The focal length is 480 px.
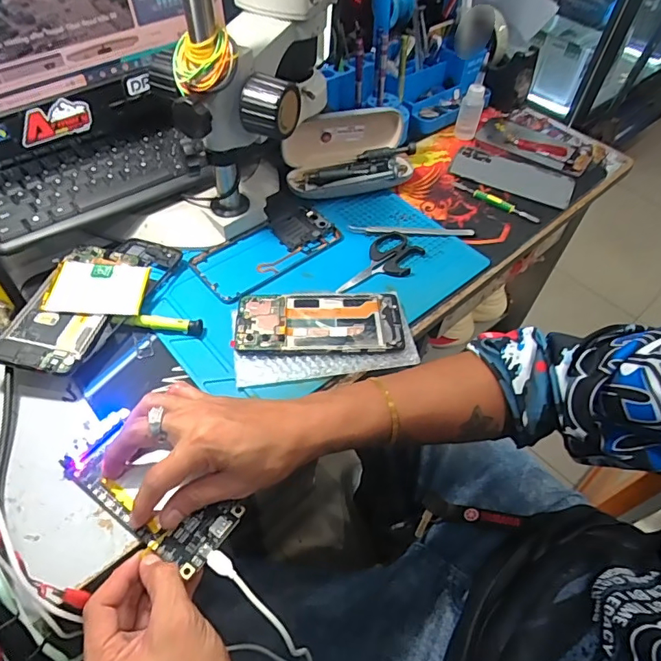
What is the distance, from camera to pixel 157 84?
0.467 meters

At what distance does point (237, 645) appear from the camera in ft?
1.563

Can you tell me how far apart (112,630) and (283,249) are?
1.245ft

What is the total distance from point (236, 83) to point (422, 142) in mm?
339

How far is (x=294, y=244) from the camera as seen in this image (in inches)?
21.59

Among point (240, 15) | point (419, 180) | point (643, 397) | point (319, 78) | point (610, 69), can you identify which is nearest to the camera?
point (643, 397)

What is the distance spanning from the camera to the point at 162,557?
0.348 m

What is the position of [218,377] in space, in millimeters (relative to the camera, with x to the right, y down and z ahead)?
(-102, 43, 443)

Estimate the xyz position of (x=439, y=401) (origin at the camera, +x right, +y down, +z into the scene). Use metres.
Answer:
(0.089, 0.058, 0.399)

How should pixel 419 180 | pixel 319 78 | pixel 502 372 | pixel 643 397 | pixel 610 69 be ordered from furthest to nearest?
pixel 610 69
pixel 419 180
pixel 319 78
pixel 502 372
pixel 643 397

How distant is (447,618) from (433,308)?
0.299 metres

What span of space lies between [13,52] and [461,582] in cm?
64.7

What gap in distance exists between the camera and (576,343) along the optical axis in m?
0.395

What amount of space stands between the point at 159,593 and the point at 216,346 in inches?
8.53

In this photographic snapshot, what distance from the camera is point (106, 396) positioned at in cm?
42.7

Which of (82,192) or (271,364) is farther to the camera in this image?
(82,192)

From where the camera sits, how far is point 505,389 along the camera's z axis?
0.398m

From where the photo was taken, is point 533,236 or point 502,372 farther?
point 533,236

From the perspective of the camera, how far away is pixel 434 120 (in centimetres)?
70.1

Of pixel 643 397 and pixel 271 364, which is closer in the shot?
pixel 643 397

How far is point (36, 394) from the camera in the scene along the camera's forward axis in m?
0.430

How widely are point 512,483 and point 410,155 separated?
435mm

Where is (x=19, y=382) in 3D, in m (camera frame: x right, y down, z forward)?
(-0.277, 0.046, 0.431)
